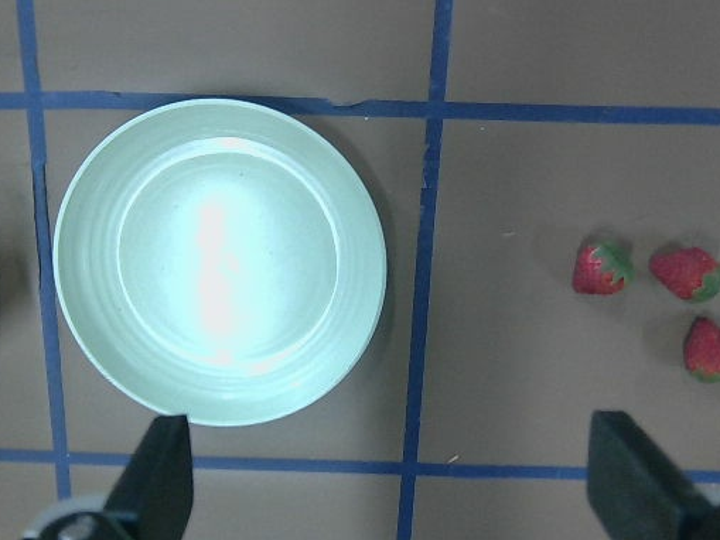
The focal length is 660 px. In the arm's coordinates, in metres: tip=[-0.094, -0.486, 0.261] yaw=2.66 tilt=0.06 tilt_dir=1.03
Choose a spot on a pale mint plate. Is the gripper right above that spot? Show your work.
Pale mint plate: at (221, 252)
Where the gripper would land: (370, 228)
Gap right in the picture ~ -0.092 m
Gap up in the picture ~ -0.016 m
Picture right, in the arm's axes = (cos(yaw), sin(yaw)) = (cos(2.66), sin(2.66)) = (-0.886, 0.463)
Picture up, in the arm's axes = (-sin(yaw), cos(yaw)) = (-0.463, -0.886)
Move = gap right * picture right + gap up * picture up = -0.092 * (-0.886, 0.463) + (-0.016) * (-0.463, -0.886) = (0.089, -0.028) m
Goal = tip + move = (-0.094, -0.486) + (0.089, -0.028) = (-0.005, -0.514) m
Distance to move = sqrt(0.089**2 + (-0.028)**2) = 0.093 m
Lined up (within 0.02 m)? 0.093 >= 0.02, so no
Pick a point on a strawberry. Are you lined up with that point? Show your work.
Strawberry: at (689, 270)
Where the gripper would land: (370, 228)
Gap right in the picture ~ 0.185 m
Gap up in the picture ~ -0.026 m
Picture right, in the arm's axes = (cos(yaw), sin(yaw)) = (cos(2.66), sin(2.66)) = (-0.886, 0.463)
Picture up, in the arm's axes = (-sin(yaw), cos(yaw)) = (-0.463, -0.886)
Move = gap right * picture right + gap up * picture up = 0.185 * (-0.886, 0.463) + (-0.026) * (-0.463, -0.886) = (-0.152, 0.109) m
Goal = tip + move = (-0.094, -0.486) + (-0.152, 0.109) = (-0.246, -0.377) m
Distance to move = sqrt((-0.152)**2 + 0.109**2) = 0.187 m
Lined up (within 0.02 m)? 0.187 >= 0.02, so no
